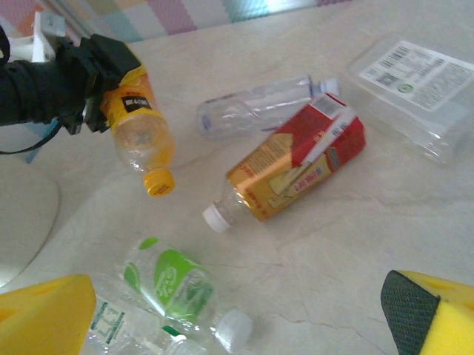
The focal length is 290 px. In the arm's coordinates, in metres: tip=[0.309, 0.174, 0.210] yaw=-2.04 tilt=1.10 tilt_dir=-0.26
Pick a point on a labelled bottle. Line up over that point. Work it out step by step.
Labelled bottle: pixel (173, 284)
Going straight down, the gripper lands at: (330, 341)
Error right in the image: about -0.124 m
Error up in the image: about 0.048 m
Image right, in the arm's axes = (cos(yaw), sin(yaw)) = (cos(-2.04), sin(-2.04)) = (-0.452, -0.892)
Image up, in the arm's axes = (-sin(yaw), cos(yaw)) = (0.892, -0.452)
Move = error right * image right + error up * image up = -0.124 * (-0.452, -0.892) + 0.048 * (0.892, -0.452) = (0.099, 0.089) m
Target = tip + move = (0.309, 0.174) + (0.099, 0.089) = (0.408, 0.263) m
Length of the move = sqrt(0.099^2 + 0.089^2) = 0.133 m
Lined up to begin with (within 0.02 m)? 0.133 >= 0.02, so no
